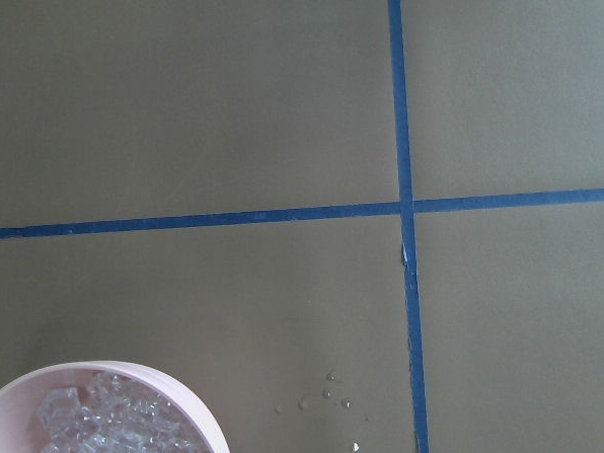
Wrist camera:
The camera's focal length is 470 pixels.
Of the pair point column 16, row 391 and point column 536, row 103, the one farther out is point column 536, row 103.
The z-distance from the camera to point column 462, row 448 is 0.375 m.
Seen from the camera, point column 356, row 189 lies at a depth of 0.388 m.
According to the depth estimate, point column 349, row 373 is 0.384 m from the camera.
